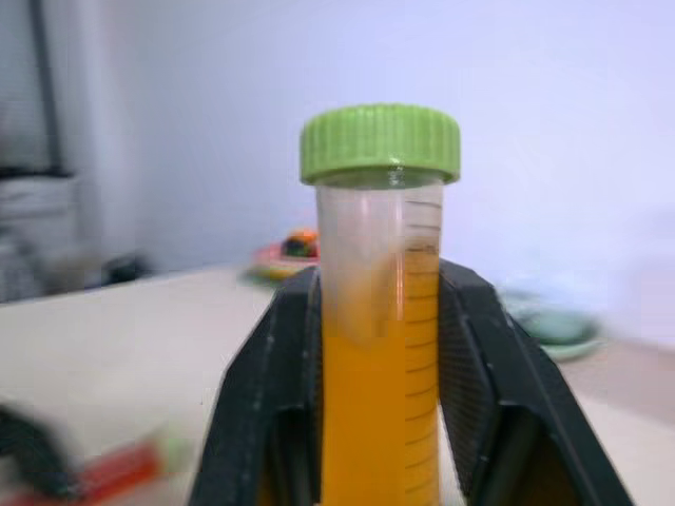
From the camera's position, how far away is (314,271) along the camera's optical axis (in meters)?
0.091

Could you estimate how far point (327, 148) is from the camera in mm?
75

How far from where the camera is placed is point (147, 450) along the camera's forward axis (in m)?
0.285

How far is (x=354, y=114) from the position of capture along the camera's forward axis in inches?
2.86

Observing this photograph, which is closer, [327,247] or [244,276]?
[327,247]

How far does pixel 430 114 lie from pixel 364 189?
18 millimetres

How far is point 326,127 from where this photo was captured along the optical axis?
7.5cm

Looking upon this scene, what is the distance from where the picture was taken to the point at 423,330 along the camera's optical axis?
0.081 metres

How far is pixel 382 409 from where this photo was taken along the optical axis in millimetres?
81

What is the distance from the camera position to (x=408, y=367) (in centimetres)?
8.1

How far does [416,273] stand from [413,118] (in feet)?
0.092

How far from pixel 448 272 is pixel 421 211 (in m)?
0.016

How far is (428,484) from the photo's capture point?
87 millimetres

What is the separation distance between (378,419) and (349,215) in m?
0.040

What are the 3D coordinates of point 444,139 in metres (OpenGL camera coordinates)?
(0.020, 0.021, -0.077)

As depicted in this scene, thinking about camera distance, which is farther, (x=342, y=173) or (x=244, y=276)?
(x=244, y=276)

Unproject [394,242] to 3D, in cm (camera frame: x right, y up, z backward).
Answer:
(1.1, 0.2, -7.6)

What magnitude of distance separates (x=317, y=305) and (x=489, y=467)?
0.130 ft

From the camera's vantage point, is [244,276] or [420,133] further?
[244,276]

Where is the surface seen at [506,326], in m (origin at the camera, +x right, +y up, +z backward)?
(0.028, -0.012, -0.069)
